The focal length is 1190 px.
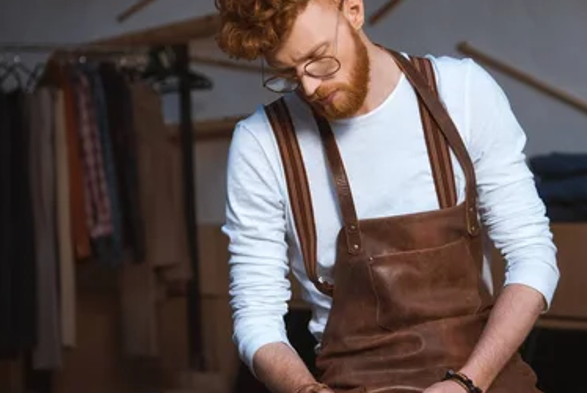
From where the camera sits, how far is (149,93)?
4789 mm

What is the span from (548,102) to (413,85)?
7.46ft

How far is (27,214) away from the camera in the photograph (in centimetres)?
458

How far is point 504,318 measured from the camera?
1.82m

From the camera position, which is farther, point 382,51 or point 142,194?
point 142,194

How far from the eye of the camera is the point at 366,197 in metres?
1.92

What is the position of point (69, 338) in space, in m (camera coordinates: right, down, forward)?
(-0.87, 0.55, 4.62)

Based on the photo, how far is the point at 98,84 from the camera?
470 cm

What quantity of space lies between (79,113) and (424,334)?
310 centimetres

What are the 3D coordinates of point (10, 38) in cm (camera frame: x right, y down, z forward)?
(-166, -92, 695)

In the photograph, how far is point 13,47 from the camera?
180 inches

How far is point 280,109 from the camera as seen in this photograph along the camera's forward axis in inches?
79.3

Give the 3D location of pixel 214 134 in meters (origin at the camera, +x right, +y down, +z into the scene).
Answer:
(-0.36, -0.28, 5.40)

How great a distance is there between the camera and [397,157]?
1.92 m

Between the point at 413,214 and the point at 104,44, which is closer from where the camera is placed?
the point at 413,214

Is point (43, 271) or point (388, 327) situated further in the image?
point (43, 271)

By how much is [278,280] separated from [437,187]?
31 centimetres

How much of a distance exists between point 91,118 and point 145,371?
1315 mm

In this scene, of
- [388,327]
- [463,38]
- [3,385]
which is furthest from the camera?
[3,385]

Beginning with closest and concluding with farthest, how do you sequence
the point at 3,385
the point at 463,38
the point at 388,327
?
1. the point at 388,327
2. the point at 463,38
3. the point at 3,385

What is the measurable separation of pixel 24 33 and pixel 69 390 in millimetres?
2445

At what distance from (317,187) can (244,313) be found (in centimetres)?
24

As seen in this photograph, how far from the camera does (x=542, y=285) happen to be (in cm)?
187
